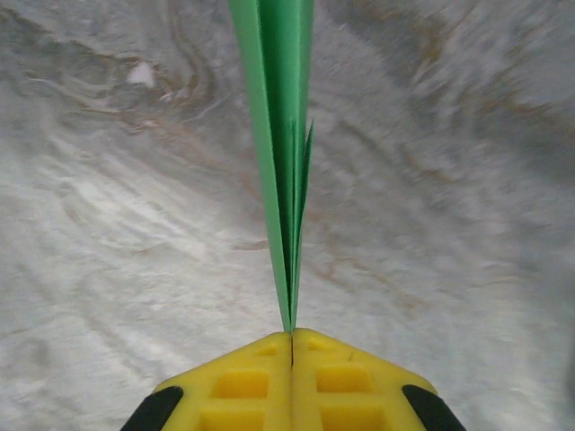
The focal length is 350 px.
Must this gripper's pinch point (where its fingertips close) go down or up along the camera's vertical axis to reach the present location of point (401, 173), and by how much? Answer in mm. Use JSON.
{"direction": "up", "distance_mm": 62}

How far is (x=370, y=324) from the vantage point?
214mm

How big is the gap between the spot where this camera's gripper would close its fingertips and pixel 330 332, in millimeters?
132

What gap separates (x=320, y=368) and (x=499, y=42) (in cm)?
23.4

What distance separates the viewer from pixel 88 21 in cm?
26.4

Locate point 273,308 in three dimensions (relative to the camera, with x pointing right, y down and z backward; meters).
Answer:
(-0.010, 0.059, -0.225)

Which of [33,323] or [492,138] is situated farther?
[33,323]

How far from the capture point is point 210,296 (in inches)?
9.14

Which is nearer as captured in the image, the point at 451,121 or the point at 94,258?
the point at 451,121

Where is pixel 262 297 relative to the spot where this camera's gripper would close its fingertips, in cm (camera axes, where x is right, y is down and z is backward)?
(-1.8, 1.7, -13.3)

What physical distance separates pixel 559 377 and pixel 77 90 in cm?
36.7

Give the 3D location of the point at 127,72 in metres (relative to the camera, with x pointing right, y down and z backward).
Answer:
(-0.118, -0.105, -0.255)

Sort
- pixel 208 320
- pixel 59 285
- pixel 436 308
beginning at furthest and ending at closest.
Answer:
1. pixel 59 285
2. pixel 208 320
3. pixel 436 308

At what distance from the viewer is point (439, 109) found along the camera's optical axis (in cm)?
21.7

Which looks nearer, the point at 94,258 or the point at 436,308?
the point at 436,308

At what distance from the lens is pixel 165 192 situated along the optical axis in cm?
24.3

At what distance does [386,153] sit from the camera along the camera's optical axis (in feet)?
0.723

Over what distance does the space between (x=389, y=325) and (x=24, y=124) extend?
302 mm

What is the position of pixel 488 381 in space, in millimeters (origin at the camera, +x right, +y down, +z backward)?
(115, 96, -201)

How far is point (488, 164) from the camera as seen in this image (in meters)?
0.210

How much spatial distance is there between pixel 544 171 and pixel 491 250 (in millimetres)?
56

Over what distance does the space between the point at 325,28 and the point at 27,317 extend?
0.295 metres

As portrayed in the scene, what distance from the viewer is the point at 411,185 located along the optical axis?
0.710ft

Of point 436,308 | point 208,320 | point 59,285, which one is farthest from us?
point 59,285

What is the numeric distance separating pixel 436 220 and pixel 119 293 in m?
0.216

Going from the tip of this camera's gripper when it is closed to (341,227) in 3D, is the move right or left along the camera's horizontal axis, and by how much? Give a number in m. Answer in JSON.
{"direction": "right", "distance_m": 0.032}

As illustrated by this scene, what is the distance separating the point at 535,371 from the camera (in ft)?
0.647
